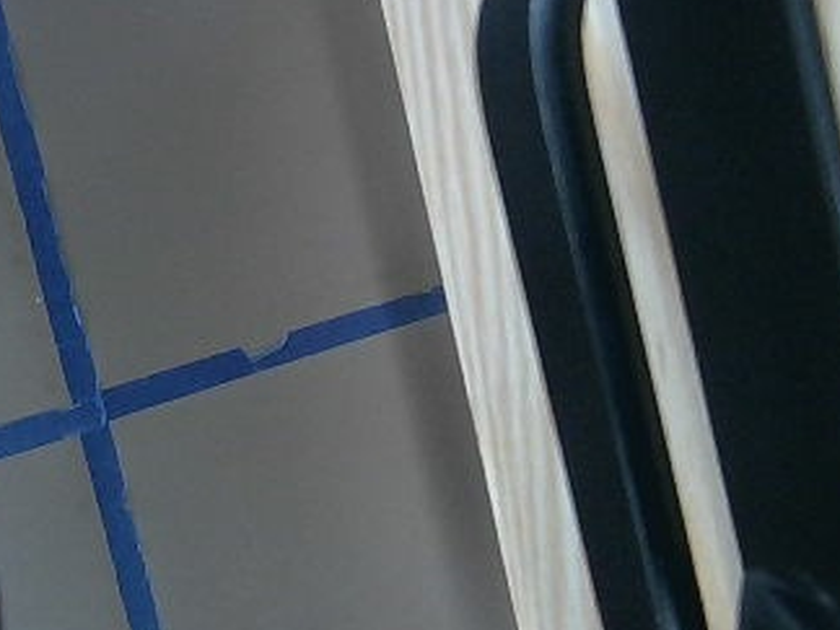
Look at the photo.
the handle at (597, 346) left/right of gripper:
Right.
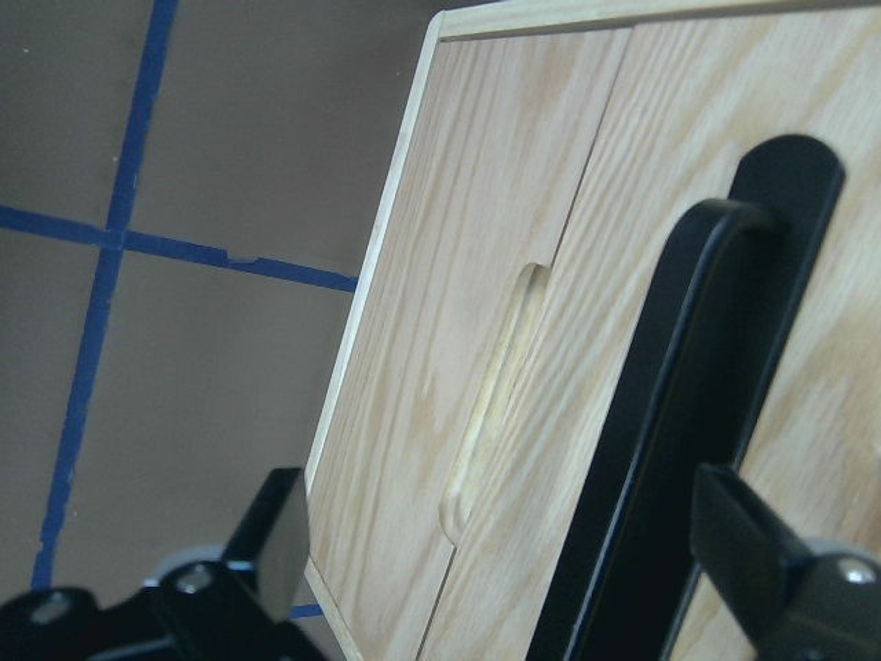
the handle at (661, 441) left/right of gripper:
Right.
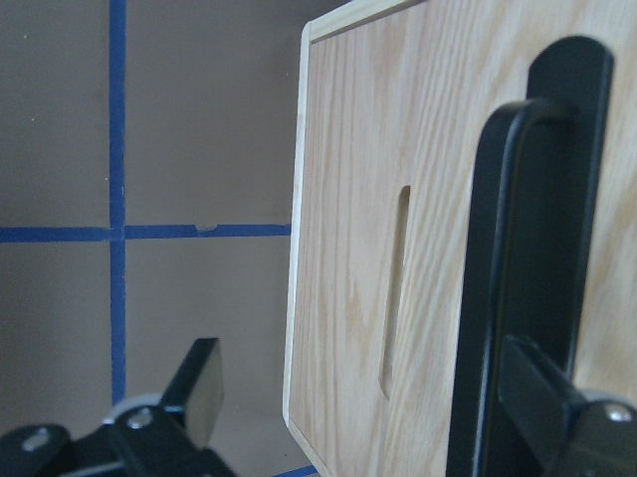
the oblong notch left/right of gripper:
Right.
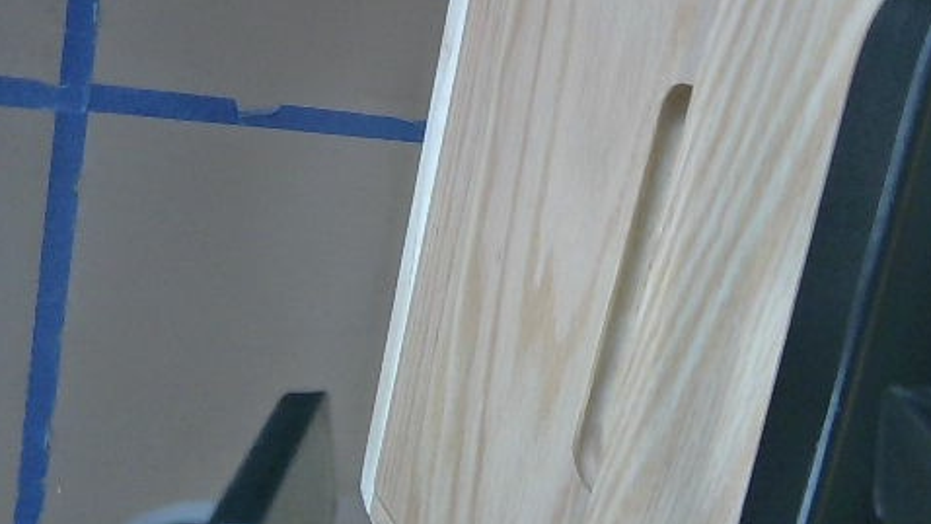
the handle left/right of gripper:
Right.
